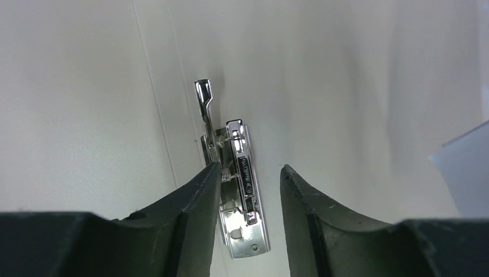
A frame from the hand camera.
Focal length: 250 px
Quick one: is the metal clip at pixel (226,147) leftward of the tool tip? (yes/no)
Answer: yes
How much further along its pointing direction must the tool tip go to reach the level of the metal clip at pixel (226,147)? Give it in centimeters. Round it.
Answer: about 2 cm
